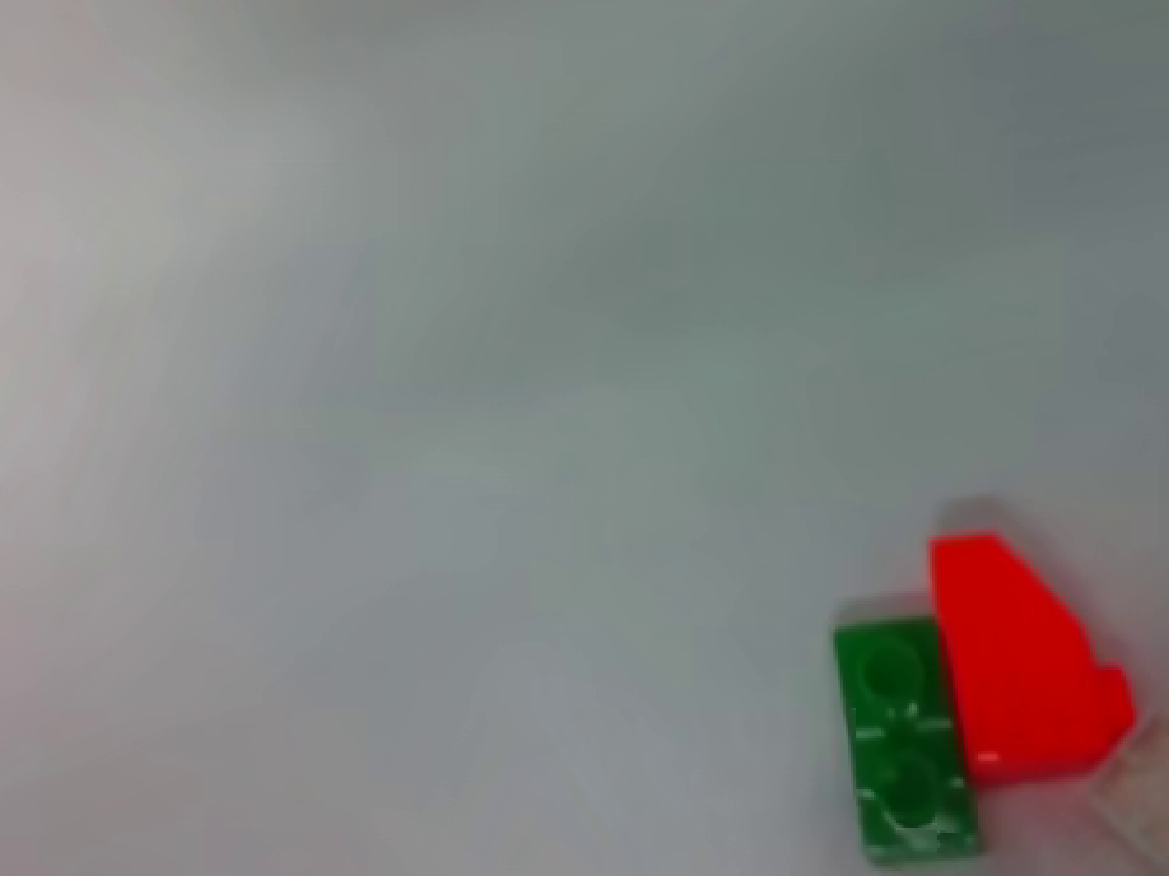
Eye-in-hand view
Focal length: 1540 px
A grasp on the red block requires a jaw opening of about 1.9 cm.
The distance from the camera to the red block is 20.8 cm.
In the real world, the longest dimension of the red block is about 3.0 cm.
